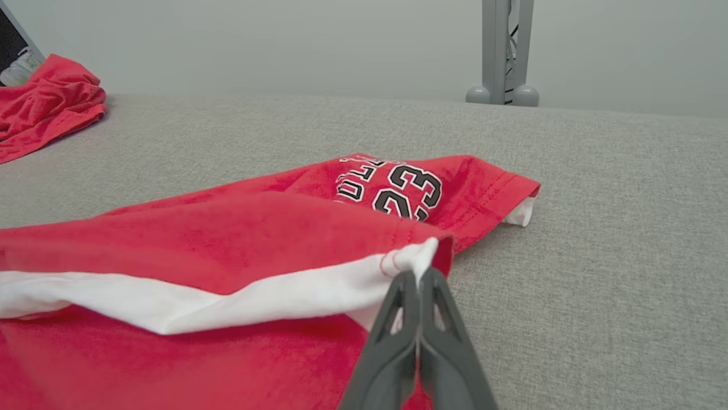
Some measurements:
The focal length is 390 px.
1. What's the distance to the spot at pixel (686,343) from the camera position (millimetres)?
157 millimetres.
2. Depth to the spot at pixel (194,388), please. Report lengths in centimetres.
15.8 centimetres.
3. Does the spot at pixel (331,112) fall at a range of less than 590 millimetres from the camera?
Yep.
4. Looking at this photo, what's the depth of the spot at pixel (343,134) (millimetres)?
333 millimetres.
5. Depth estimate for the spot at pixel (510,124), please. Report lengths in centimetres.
31.7 centimetres.
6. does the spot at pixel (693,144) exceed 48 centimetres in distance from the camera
Nope.
